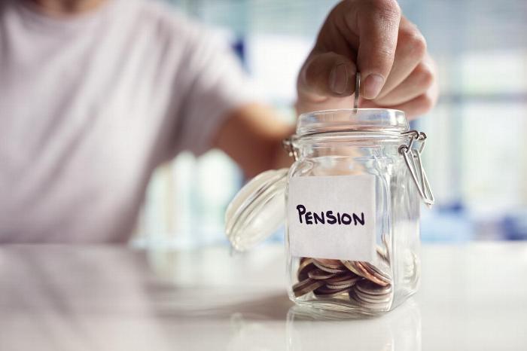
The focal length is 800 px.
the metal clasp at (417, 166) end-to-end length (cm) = 4.9
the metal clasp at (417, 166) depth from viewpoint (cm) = 51.9
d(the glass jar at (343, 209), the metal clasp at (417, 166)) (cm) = 7.8
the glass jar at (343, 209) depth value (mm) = 467
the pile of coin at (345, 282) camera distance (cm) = 47.2
